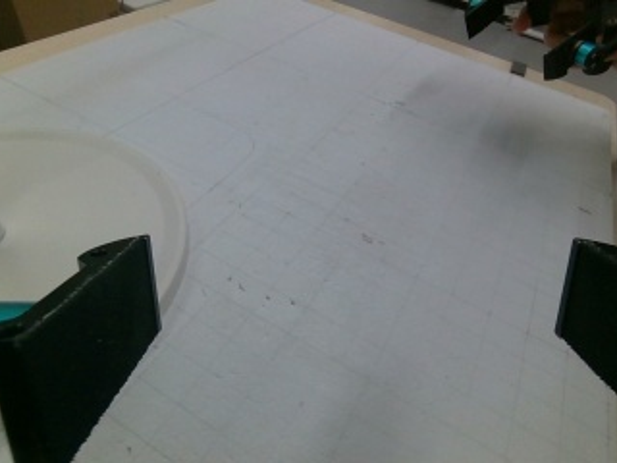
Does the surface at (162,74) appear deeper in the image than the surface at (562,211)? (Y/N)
Y.

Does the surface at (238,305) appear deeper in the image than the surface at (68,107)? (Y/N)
N.

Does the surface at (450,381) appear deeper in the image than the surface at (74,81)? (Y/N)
N.

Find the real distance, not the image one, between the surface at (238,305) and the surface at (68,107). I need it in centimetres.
23.4

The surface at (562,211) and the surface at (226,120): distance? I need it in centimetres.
29.0

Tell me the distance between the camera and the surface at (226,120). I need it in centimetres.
35.7

